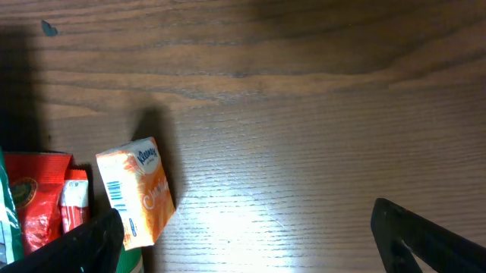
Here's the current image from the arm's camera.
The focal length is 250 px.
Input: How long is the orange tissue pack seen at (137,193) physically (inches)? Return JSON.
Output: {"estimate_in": 2.9}
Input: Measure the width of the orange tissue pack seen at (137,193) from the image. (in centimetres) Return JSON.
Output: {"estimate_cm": 4.7}
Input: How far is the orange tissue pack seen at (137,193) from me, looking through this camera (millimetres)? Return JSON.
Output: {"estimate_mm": 173}
